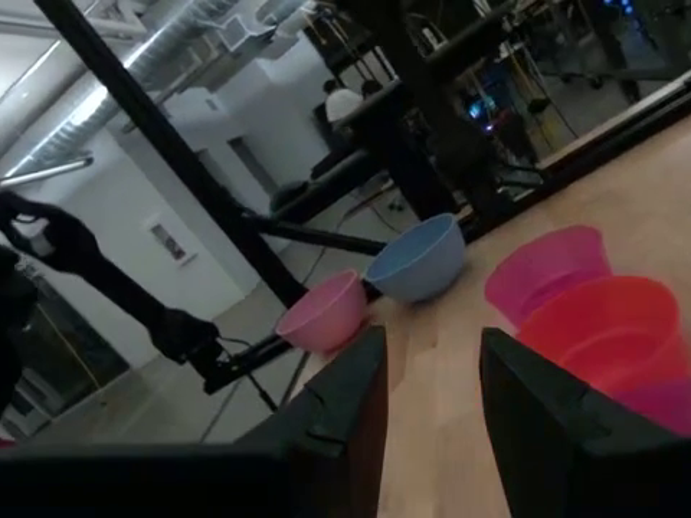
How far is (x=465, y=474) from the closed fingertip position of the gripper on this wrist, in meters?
0.274

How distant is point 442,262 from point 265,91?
5079mm

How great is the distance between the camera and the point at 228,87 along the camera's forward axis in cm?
520.5

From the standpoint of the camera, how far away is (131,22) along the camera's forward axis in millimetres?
4143

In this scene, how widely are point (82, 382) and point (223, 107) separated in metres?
3.171

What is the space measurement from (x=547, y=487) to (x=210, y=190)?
30.16 inches

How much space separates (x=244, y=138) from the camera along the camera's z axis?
5360 millimetres

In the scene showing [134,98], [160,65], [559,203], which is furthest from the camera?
[160,65]

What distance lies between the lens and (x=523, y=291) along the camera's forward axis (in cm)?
45.7

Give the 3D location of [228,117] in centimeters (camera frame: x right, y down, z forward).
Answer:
(-129.0, -157.7, 528.1)

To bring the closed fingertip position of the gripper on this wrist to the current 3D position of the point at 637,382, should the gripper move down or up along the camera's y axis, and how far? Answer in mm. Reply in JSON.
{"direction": "down", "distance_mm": 55}

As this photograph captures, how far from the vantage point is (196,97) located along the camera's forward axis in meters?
5.113

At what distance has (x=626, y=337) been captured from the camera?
33.5cm

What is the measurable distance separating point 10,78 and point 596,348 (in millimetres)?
4943

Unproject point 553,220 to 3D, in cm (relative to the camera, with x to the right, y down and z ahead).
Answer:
(27.6, -5.1, 59.2)

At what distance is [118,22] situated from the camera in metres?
4.014

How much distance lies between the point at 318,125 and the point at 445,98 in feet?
16.034

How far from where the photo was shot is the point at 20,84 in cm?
395.4

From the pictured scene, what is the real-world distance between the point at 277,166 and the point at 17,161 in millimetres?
2434

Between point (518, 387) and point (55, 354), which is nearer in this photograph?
point (518, 387)

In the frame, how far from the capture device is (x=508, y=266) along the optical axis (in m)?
0.465

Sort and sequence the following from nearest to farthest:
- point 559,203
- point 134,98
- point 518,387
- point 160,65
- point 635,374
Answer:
point 518,387
point 635,374
point 559,203
point 134,98
point 160,65

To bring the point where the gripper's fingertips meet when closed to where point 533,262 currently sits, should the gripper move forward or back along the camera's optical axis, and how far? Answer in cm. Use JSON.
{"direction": "forward", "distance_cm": 35.2}

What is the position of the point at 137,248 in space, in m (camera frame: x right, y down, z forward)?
(-2.217, -0.117, 5.174)

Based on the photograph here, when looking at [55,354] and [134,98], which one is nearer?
[134,98]

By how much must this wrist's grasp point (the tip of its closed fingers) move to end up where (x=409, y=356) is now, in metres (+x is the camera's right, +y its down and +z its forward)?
(0.056, 0.095, 0.433)
